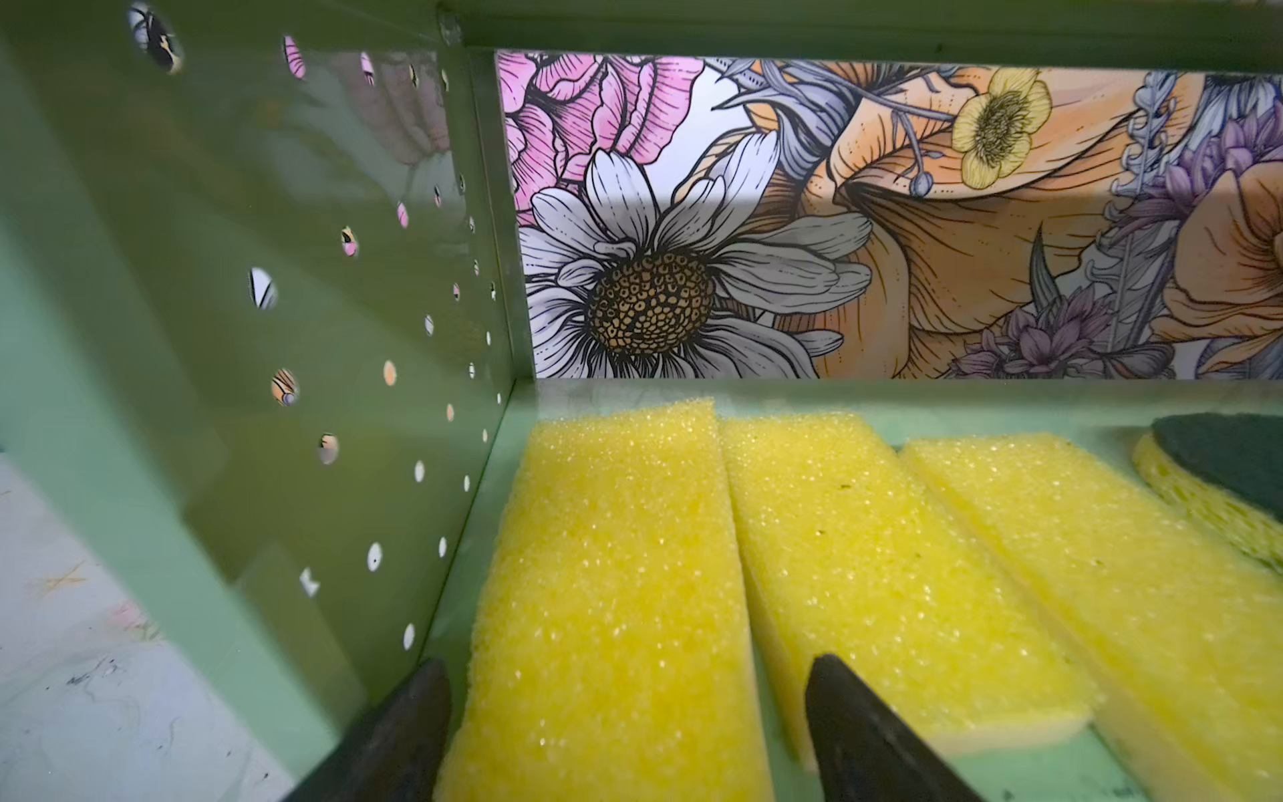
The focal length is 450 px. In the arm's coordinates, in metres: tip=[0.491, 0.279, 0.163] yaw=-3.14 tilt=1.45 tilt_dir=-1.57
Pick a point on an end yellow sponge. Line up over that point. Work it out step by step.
End yellow sponge: at (610, 555)
Spot straight below the gripper: (624, 682)
Offset right in the image ≈ -0.004 m
Offset up in the image ≈ 0.031 m
Image right, in the arm's axes = (cos(yaw), sin(yaw)) = (cos(-3.14), sin(-3.14)) = (-1.000, -0.002)
Image up, in the arm's axes = (-sin(yaw), cos(yaw)) = (0.002, -1.000)
Move = offset right × image right + offset up × image up = -0.004 × (-1.000, -0.002) + 0.031 × (0.002, -1.000) = (0.004, -0.031) m
Goal = tip + move = (0.491, 0.279) + (0.004, -0.031) = (0.495, 0.248) m
Length of the move = √(0.004² + (-0.031)²) = 0.031 m
Lined up before moving (within 0.02 m)? 0.031 ≥ 0.02, so no
